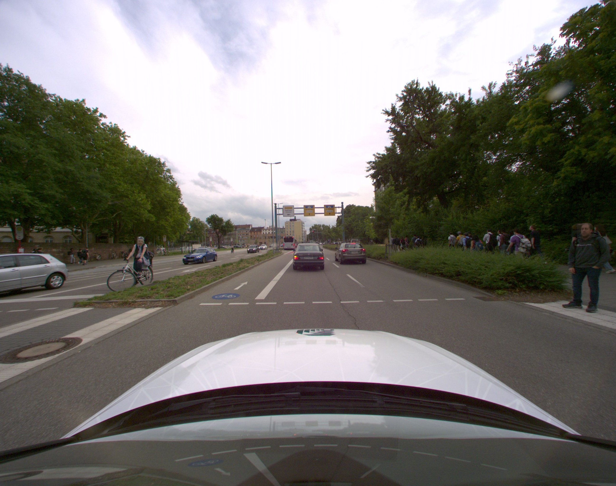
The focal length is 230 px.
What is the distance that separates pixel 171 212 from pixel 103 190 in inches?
440

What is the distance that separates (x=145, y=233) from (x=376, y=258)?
5045cm

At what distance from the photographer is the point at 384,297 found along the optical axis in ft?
20.3

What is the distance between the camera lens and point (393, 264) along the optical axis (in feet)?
45.1

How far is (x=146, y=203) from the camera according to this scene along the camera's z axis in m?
26.3

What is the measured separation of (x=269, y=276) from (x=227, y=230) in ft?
222

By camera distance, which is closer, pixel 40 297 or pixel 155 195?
pixel 40 297

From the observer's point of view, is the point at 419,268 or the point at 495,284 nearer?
the point at 495,284

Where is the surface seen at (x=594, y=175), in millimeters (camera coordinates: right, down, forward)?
(12293, -2873, 10061)

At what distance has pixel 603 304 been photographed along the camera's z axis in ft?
15.9

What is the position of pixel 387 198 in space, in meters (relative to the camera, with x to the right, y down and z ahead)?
(5.19, -2.92, 15.95)

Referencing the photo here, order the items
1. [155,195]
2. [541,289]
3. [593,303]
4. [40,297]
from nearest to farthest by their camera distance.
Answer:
[593,303]
[541,289]
[40,297]
[155,195]

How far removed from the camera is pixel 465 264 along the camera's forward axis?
23.5 feet

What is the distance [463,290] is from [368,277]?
3.43 meters

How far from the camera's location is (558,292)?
5.80m

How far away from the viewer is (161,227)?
1621 inches

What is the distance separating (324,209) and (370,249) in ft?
60.8

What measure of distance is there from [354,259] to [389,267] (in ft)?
7.75

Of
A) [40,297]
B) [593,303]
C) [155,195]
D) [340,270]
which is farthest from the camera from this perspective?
[155,195]

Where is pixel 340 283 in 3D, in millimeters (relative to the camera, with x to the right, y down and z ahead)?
(1028, 1482, 8258)

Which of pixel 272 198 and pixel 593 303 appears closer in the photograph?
pixel 593 303

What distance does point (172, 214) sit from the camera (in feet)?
120

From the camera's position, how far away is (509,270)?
6.25 metres
